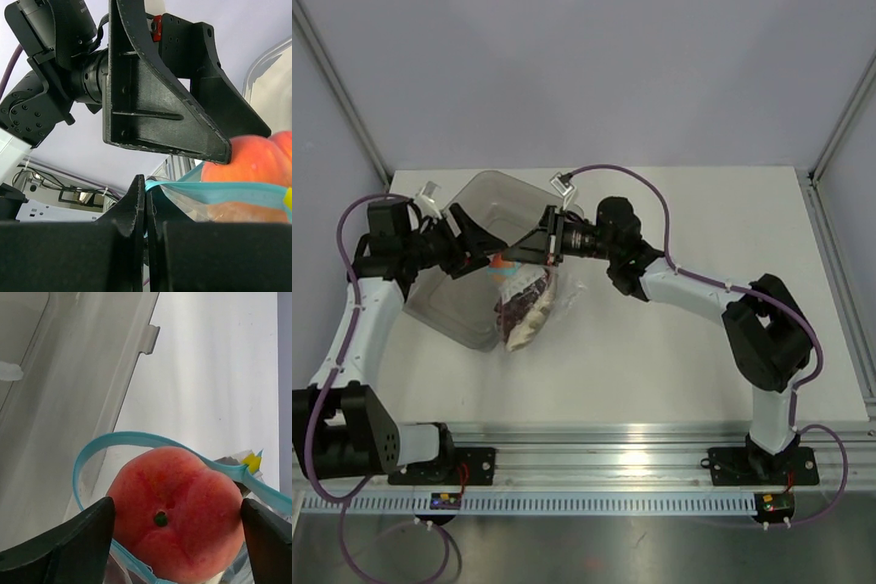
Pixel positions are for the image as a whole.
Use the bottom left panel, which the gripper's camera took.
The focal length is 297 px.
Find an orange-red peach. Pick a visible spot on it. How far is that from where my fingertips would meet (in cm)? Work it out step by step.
Where the fingertips would meet: at (179, 503), depth ~ 14.9 cm
Orange-red peach: at (178, 512), depth ~ 14.0 cm
Ahead = object depth - fingertip depth = 14.0 - 14.9 = -0.9 cm
Right of the fingertips ~ 0.0 cm
Down from the fingertips ~ 0.3 cm
Total distance = sqrt(ahead**2 + right**2 + down**2) = sqrt((-0.9)**2 + 0.0**2 + 0.3**2) = 0.9 cm
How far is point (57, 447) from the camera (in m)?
0.330
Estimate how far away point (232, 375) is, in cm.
62.2
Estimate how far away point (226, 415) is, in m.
0.612
